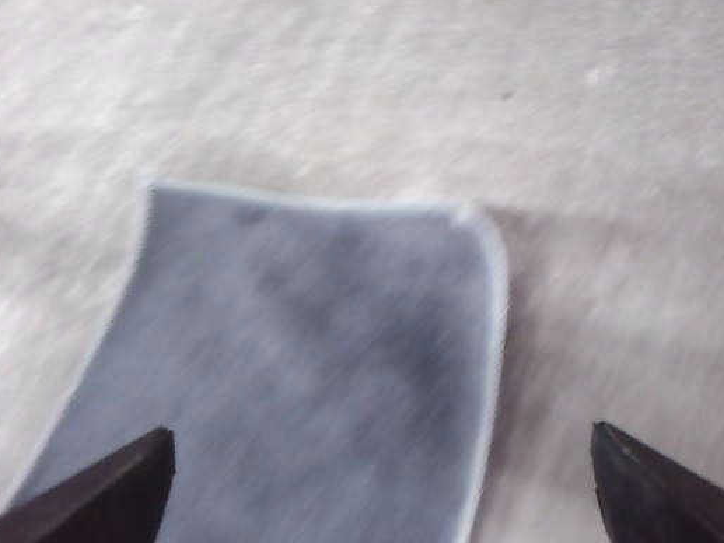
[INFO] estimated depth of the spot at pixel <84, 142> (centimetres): 47.7
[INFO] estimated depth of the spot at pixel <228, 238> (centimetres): 34.2
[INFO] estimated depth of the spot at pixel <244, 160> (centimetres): 36.6
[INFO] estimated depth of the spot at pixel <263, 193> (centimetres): 34.3
